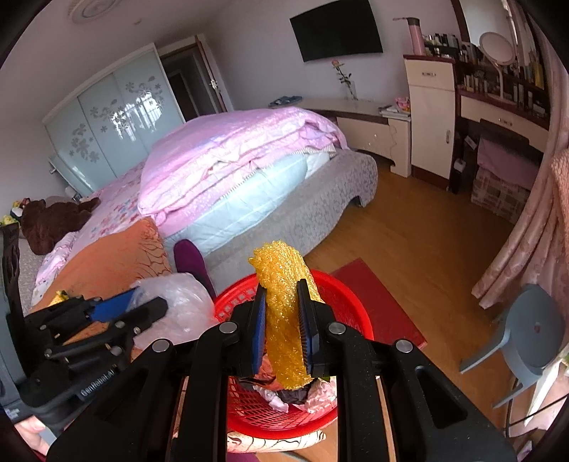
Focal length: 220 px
Tell me: the point at <159, 291> or the point at <306, 152>, which is nearer the camera?
the point at <159, 291>

Tell me: the point at <364, 253> or the point at <253, 351>, which is nearer the camera?
the point at <253, 351>

Tell me: the point at <448, 194> or the point at <436, 253>, which is nearer the camera?
the point at <436, 253>

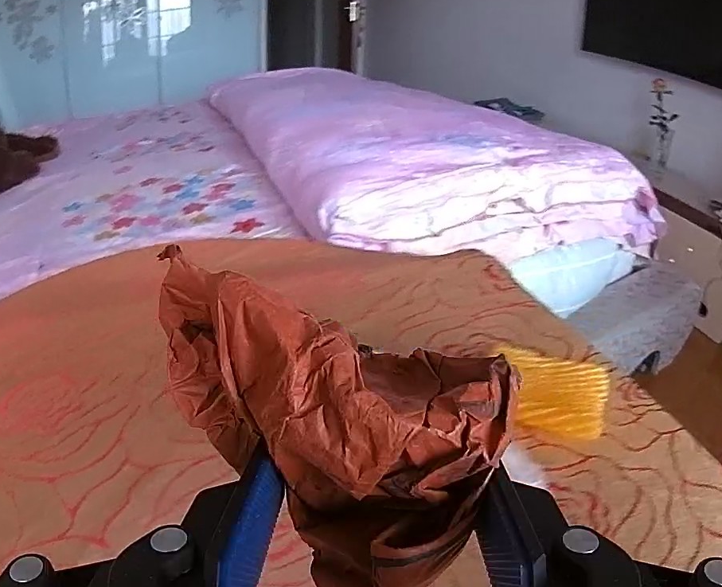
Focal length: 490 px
Tell me: the point at <681, 93> or the point at <390, 260>, which is nearer the camera?
the point at <390, 260>

Tell me: the point at <150, 90> or the point at <282, 481>, which is nearer the camera?
the point at <282, 481>

Tell me: the point at <87, 76> or the point at <628, 527>, which is nearer the camera?
the point at <628, 527>

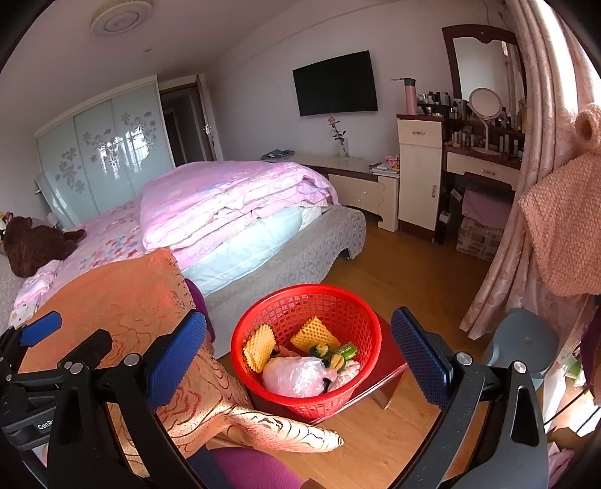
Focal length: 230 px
Tell me: the point at <296, 404> or the point at <376, 403>, which is nearer the camera?
the point at <296, 404>

Tell me: the point at <179, 110> or the point at <270, 93>, which is nearer the camera?
the point at <270, 93>

Tell me: the point at <431, 400> or the point at <127, 95>, which is nearer the camera?
the point at <431, 400>

